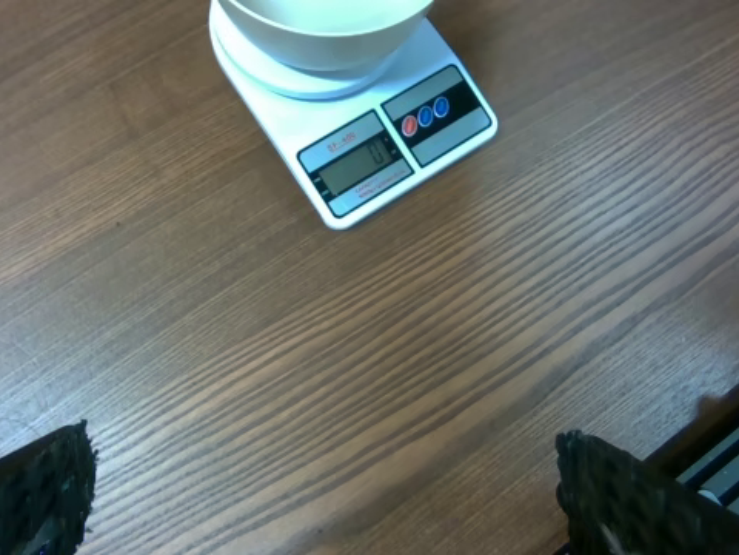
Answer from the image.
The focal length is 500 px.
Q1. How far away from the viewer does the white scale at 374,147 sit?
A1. 35.6 centimeters

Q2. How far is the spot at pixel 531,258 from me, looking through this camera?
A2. 37.8 centimeters

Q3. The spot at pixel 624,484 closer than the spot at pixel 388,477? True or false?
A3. true

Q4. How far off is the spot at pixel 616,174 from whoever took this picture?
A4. 40.1 centimeters

